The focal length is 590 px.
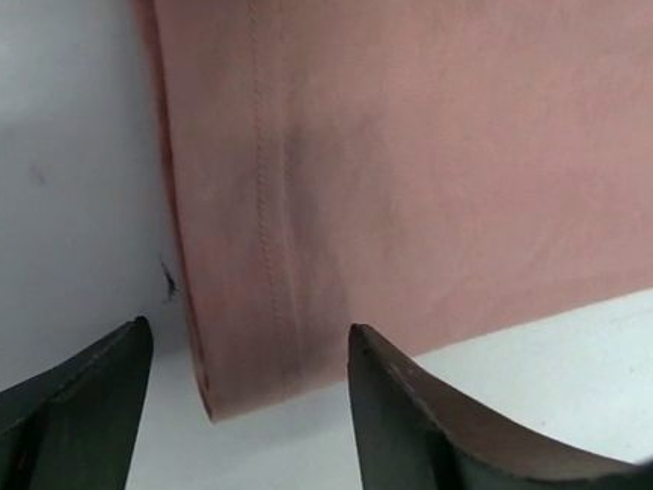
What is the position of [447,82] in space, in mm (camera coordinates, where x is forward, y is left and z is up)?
(154, -30, 41)

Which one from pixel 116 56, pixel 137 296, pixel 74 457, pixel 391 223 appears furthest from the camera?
pixel 391 223

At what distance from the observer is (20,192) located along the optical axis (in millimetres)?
121

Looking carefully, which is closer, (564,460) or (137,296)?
(564,460)

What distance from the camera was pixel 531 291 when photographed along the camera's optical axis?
0.194 m

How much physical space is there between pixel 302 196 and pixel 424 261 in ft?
0.148

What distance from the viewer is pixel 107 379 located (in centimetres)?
11.0

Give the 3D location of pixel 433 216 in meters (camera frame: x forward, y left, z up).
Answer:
(0.168, -0.029, 0.008)

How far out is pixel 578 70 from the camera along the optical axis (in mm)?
170

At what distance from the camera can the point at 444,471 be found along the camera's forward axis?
0.225 feet

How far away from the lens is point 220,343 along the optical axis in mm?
148

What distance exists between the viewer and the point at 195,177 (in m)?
0.135

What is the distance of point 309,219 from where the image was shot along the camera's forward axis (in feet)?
0.498

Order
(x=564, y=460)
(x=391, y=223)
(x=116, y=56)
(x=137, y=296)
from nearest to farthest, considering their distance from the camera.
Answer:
1. (x=564, y=460)
2. (x=116, y=56)
3. (x=137, y=296)
4. (x=391, y=223)

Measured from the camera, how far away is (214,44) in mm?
126

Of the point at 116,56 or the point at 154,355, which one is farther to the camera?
the point at 154,355

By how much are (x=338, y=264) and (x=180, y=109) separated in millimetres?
60

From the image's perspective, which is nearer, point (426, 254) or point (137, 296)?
point (137, 296)

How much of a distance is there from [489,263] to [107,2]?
0.127m

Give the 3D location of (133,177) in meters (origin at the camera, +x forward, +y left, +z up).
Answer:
(0.131, 0.044, 0.015)

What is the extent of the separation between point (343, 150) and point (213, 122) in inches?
1.35

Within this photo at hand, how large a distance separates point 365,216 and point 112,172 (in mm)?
66

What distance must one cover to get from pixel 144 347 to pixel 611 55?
0.490ft
